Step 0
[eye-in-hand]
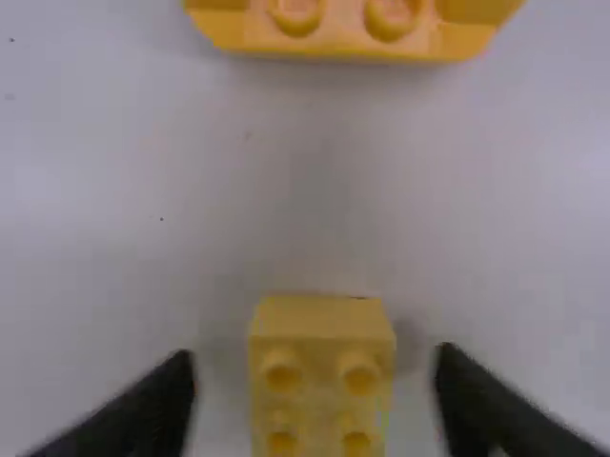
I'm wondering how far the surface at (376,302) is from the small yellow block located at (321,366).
The actual distance between the small yellow block located at (321,366) and the surface at (376,302) is close to 2.5 centimeters.
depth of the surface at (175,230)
The surface at (175,230) appears at a camera distance of 9.4 centimeters.
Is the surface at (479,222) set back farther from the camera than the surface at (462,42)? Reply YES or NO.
YES
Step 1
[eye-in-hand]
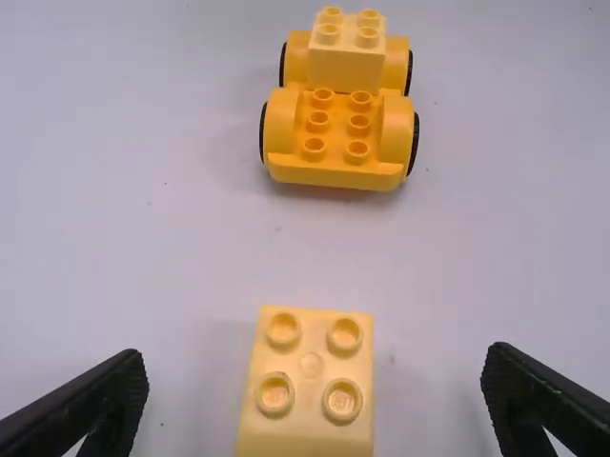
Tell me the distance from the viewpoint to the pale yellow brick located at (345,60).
The pale yellow brick located at (345,60) has a depth from the camera of 15.1 centimeters.
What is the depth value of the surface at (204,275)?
From the lens, the surface at (204,275) is about 13.3 centimeters away.
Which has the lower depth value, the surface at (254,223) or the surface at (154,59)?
From the camera's viewpoint, the closer of the surface at (254,223) and the surface at (154,59) is the surface at (254,223).
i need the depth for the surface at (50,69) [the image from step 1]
From where the picture was taken, the surface at (50,69) is about 20.8 centimeters away.
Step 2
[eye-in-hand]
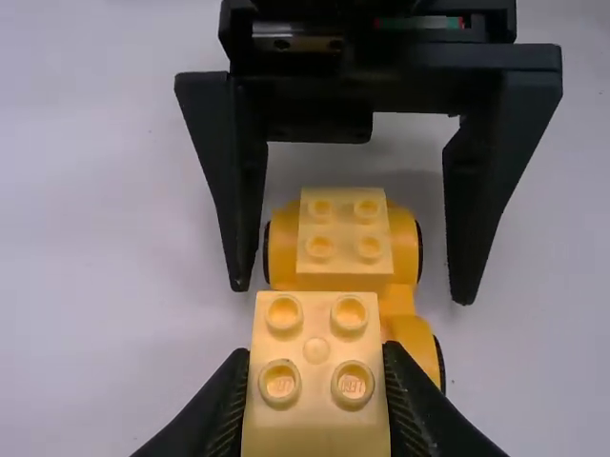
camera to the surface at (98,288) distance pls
The camera is separated from the surface at (98,288) by 16.5 centimeters.
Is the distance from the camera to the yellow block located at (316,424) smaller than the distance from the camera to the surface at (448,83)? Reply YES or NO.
YES
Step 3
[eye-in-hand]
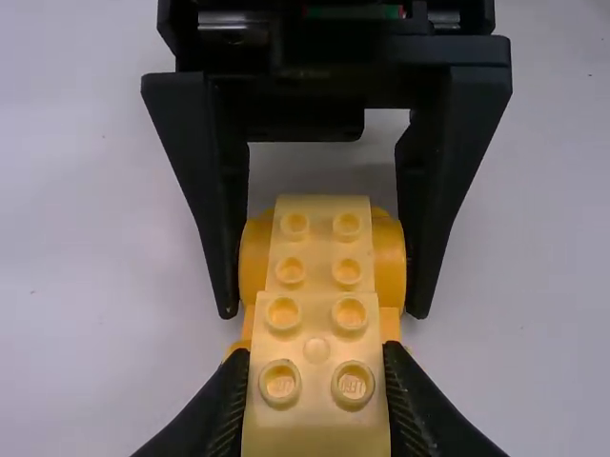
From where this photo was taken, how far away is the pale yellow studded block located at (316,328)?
The photo places the pale yellow studded block located at (316,328) at a depth of 9.3 centimeters.
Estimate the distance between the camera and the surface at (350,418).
The surface at (350,418) lies at roughly 8.0 centimeters from the camera.
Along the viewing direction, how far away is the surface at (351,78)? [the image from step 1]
The surface at (351,78) sits 15.7 centimeters from the camera.
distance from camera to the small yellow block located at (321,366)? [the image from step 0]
Relative to the camera, the small yellow block located at (321,366) sits at a depth of 7.9 centimeters.
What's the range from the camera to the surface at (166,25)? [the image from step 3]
The surface at (166,25) lies at roughly 10.4 centimeters from the camera.
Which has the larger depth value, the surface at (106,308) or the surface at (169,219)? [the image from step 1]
Of the surface at (106,308) and the surface at (169,219), the one with the larger depth is the surface at (169,219).
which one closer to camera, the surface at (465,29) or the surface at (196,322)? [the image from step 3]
Of the surface at (465,29) and the surface at (196,322), nearest the camera position is the surface at (465,29).
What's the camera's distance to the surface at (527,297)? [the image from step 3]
The surface at (527,297) is at a depth of 14.3 centimeters.
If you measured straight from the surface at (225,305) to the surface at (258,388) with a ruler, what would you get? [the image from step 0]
The surface at (225,305) and the surface at (258,388) sit about 2.8 centimeters from each other.
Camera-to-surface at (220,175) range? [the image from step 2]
Relative to the camera, the surface at (220,175) sits at a depth of 13.0 centimeters.
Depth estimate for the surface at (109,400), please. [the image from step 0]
The camera is separated from the surface at (109,400) by 8.3 centimeters.
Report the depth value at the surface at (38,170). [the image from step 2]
The distance between the lens and the surface at (38,170) is 21.1 centimeters.
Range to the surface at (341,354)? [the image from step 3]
The camera is separated from the surface at (341,354) by 8.8 centimeters.
